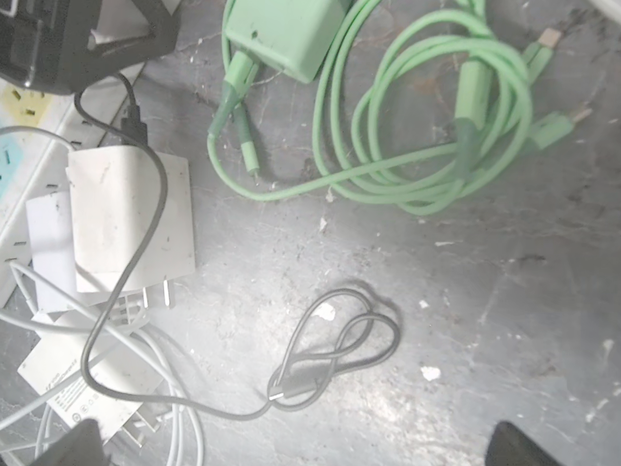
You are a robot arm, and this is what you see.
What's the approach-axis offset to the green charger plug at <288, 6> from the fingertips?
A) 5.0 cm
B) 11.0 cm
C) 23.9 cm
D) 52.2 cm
B
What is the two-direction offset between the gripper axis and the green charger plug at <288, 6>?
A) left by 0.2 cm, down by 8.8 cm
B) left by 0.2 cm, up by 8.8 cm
B
